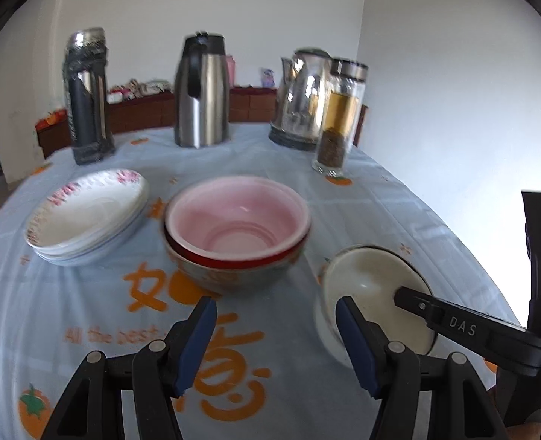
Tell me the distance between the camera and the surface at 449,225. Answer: Roughly 1.25 m.
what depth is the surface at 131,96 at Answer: Roughly 1.77 m.
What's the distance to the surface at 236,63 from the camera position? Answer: Roughly 1.98 m.
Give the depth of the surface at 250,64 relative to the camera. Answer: Roughly 2.01 m.
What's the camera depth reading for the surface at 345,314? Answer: Roughly 0.09 m.
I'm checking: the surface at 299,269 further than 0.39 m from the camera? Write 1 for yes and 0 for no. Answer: 0
